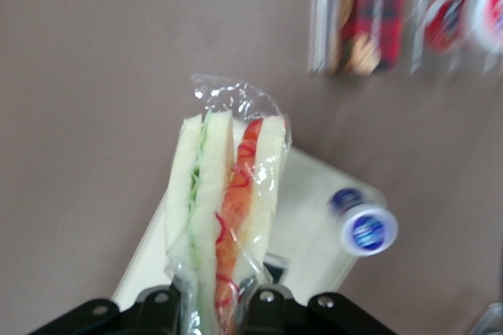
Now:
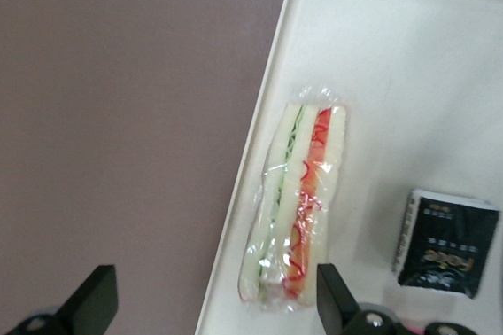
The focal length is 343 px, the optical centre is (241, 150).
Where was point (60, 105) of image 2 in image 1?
[29, 155]
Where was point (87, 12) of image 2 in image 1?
[63, 101]
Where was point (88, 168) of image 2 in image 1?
[44, 202]
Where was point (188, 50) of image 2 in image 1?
[131, 143]
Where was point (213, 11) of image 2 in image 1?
[152, 124]
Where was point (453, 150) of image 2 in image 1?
[274, 230]
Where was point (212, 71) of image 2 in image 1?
[145, 159]
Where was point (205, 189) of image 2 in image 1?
[127, 228]
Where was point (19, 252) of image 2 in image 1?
out of view
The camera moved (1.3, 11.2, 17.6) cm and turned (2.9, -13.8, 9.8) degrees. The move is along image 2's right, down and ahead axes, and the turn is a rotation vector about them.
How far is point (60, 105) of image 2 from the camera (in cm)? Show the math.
Match in image 1: (29, 155)
Lens distortion: small
Corrected for the turn = (29, 155) rotated by (-2.9, 13.8, -9.8) degrees = (134, 197)
Shift in y = 197 - 105 = 92 px
Pixels from centre = 197 - 150 = 47 px
Depth = (focal length · move down - pixels from centre · move ahead) / shift = (343 · 11.2 - 47 · 17.6) / 92 = (3841.6 - 827.2) / 92 = 3014.4 / 92 = 32.8 cm
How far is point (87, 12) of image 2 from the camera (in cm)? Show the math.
Match in image 1: (63, 101)
Lens distortion: small
Corrected for the turn = (63, 101) rotated by (-2.9, 13.8, -9.8) degrees = (154, 144)
Shift in y = 144 - 12 = 132 px
Pixels from centre = 144 - 150 = -6 px
Depth = (focal length · move down - pixels from centre · move ahead) / shift = (343 · 11.2 - (-6) · 17.6) / 132 = (3841.6 - (-105.6)) / 132 = 3947.2 / 132 = 29.9 cm
